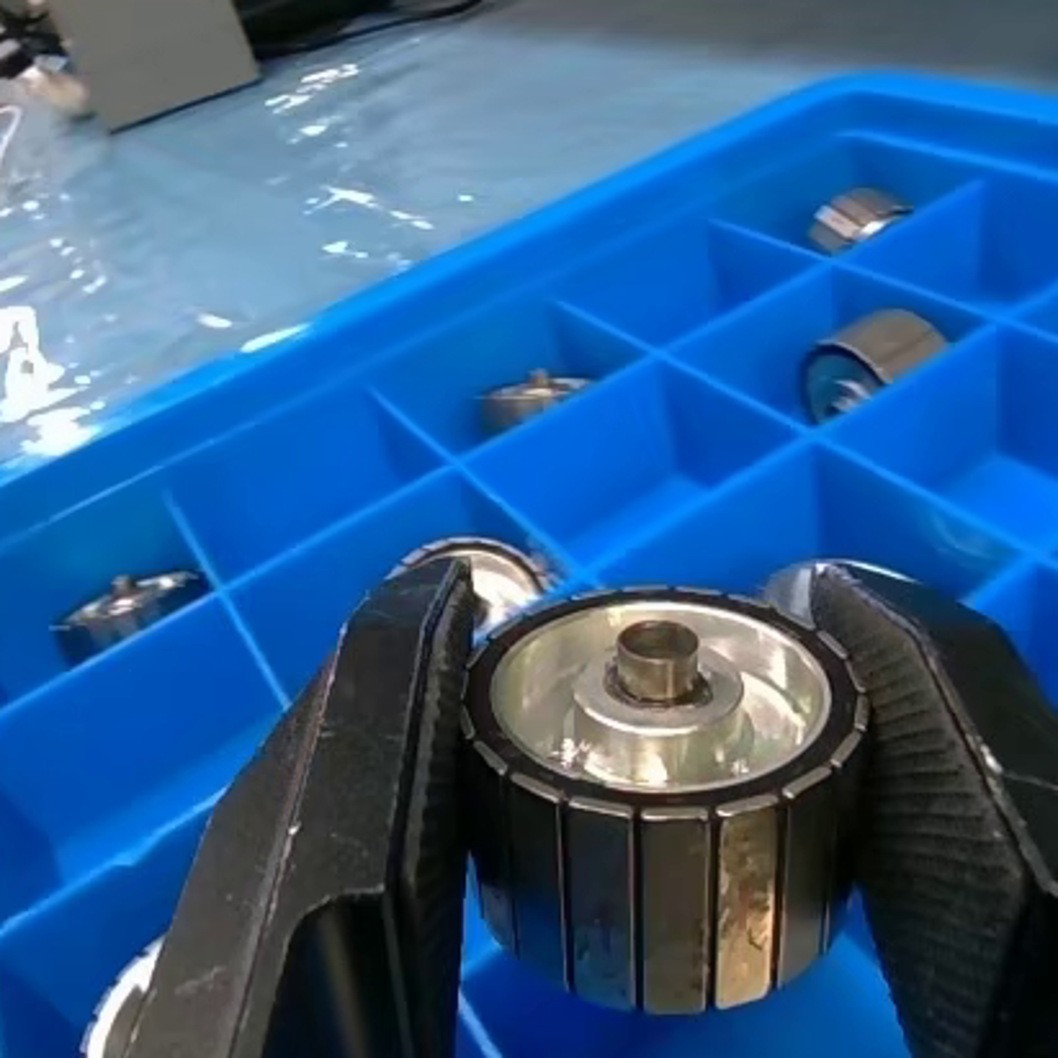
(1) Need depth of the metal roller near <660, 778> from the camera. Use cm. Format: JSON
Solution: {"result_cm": 7.5}
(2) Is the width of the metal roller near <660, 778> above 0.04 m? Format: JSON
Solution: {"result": false}
